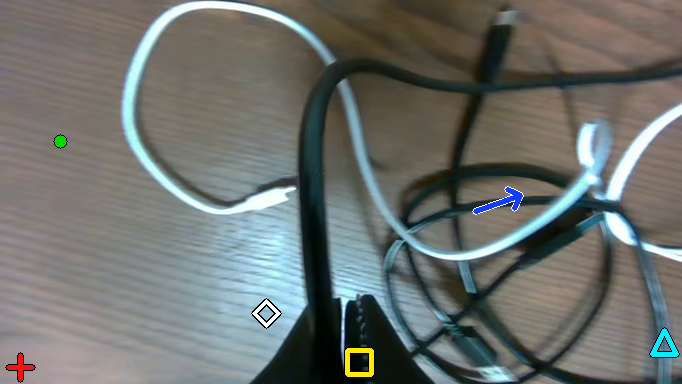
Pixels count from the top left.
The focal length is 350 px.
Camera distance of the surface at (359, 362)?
2.7 inches
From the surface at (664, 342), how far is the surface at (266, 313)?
8.7 inches
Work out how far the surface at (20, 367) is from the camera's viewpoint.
7.5 inches
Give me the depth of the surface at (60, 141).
6.6 inches
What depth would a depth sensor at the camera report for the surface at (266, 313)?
7.3 inches
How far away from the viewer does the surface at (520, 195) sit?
6.9 inches
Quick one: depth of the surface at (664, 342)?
7.6 inches
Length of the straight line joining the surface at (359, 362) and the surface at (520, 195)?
5.5 inches
